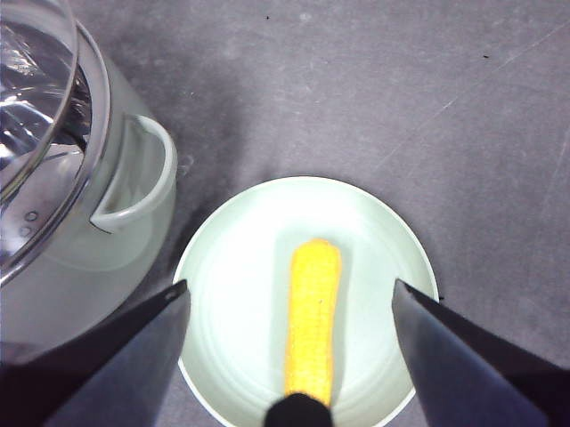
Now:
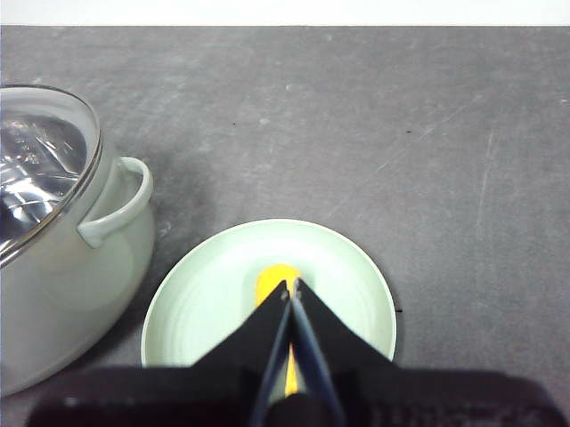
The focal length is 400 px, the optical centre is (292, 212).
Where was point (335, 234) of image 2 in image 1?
[383, 205]
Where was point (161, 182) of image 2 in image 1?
[180, 98]
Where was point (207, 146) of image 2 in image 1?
[234, 49]
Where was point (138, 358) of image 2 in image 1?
hidden
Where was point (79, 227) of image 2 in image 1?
[93, 220]
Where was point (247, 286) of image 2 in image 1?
[278, 250]
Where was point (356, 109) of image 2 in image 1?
[425, 13]
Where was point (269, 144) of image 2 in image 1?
[310, 56]
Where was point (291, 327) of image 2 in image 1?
on the gripper
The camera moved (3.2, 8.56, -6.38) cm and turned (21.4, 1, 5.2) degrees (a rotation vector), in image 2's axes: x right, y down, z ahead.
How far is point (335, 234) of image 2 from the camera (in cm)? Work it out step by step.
Same point in image 1: (383, 205)
Lens distortion: small
Corrected for the turn = (383, 205) rotated by (-21.4, -1, -5.2) degrees = (387, 351)
Parallax in y = 351 - 234 = 117 px
Pixels from centre = 351 - 212 = 139 px
Depth = (focal length · move down - pixels from centre · move ahead) / parallax = (400 · 8.56 - 139 · (-6.38)) / 117 = (3424 - (-886.82)) / 117 = 4310.82 / 117 = 36.8 cm
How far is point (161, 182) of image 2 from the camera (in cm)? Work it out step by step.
Same point in image 1: (180, 98)
Lens distortion: small
Corrected for the turn = (180, 98) rotated by (-21.4, -1, -5.2) degrees = (173, 261)
Parallax in y = 261 - 182 = 79 px
Pixels from centre = 261 - 212 = 49 px
Depth = (focal length · move down - pixels from centre · move ahead) / parallax = (400 · 8.56 - 49 · (-6.38)) / 79 = (3424 - (-312.62)) / 79 = 3736.62 / 79 = 47.3 cm
